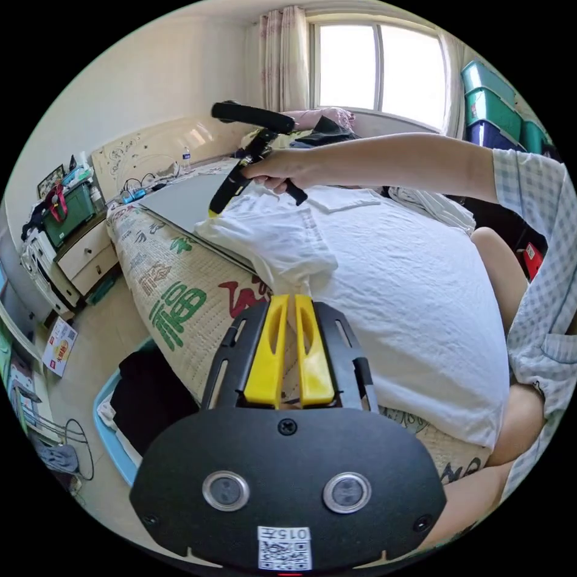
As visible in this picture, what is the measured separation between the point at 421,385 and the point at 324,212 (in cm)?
37.2

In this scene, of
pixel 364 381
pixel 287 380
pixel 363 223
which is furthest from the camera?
pixel 363 223

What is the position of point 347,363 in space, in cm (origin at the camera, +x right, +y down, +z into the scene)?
(2.7, 3.4, 7.1)

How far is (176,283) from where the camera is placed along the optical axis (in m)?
0.256

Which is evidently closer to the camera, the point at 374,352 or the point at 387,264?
the point at 374,352

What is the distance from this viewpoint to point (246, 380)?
0.214 feet

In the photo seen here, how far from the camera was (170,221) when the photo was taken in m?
0.407

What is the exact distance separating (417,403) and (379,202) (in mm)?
492

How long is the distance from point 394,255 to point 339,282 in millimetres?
123

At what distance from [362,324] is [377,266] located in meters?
0.106

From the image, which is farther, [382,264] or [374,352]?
[382,264]

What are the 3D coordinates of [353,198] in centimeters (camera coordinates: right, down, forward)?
(18.3, -25.6, 42.2)

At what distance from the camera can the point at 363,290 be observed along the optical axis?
206 millimetres

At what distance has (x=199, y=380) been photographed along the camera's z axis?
16.4cm

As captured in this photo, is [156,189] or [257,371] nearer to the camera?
[257,371]

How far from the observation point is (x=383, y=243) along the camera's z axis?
0.901ft

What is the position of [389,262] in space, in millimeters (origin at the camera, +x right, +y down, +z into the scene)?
(160, -43, 241)

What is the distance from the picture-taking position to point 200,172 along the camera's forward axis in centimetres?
104.7

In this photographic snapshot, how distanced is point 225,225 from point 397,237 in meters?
0.343

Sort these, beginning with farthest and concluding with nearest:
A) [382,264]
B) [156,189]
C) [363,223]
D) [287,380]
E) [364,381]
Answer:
[156,189], [363,223], [382,264], [287,380], [364,381]

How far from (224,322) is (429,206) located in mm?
669

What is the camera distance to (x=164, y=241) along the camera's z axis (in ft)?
1.195

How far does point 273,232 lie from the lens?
0.307m
